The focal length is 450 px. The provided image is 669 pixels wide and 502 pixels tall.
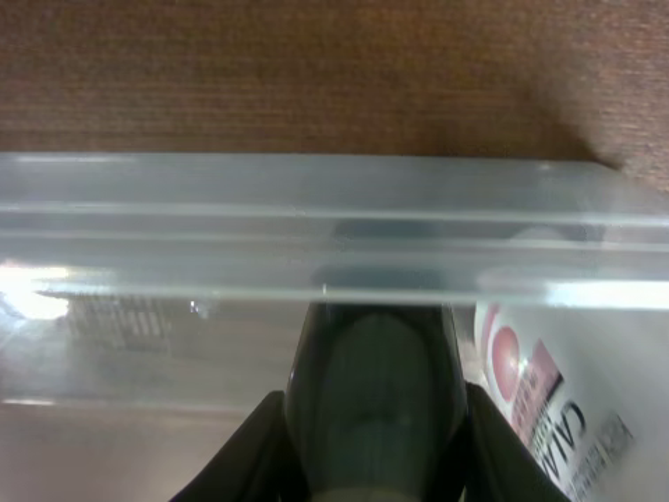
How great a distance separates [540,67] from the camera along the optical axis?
13.4 centimetres

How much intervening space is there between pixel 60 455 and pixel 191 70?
0.197 metres

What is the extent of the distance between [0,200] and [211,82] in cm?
8.3

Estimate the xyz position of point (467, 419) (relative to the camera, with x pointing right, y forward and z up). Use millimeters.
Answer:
(23, 77, -29)

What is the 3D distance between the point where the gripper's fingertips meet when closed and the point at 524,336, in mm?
55

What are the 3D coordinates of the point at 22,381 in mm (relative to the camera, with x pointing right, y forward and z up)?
(-139, 205, -58)

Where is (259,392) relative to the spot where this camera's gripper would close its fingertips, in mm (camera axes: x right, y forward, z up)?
(-35, 102, -27)

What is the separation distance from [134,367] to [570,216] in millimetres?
180

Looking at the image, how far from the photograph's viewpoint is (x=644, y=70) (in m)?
0.132

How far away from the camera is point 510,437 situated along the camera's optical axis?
71mm

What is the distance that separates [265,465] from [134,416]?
0.169m

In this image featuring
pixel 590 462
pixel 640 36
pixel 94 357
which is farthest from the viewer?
pixel 94 357

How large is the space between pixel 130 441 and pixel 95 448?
20 mm

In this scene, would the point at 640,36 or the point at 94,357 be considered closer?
the point at 640,36

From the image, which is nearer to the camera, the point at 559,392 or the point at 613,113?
the point at 559,392

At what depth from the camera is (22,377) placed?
0.669ft

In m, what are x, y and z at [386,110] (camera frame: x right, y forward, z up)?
(0.017, 0.143, 0.045)

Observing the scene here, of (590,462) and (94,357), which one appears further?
(94,357)

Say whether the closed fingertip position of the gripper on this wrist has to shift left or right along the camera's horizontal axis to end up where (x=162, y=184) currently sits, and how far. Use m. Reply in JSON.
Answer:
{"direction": "left", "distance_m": 0.060}

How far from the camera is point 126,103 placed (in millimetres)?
149

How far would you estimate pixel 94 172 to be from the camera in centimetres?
15.6

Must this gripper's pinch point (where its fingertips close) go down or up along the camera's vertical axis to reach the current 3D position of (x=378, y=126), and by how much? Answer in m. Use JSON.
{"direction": "up", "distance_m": 0.075}

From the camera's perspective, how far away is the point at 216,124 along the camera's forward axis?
0.150 metres

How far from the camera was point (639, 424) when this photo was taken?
7.6cm

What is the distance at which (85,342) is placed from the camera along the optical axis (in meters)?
0.192

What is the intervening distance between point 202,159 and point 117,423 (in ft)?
0.448

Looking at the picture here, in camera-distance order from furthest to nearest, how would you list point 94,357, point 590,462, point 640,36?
point 94,357 → point 640,36 → point 590,462
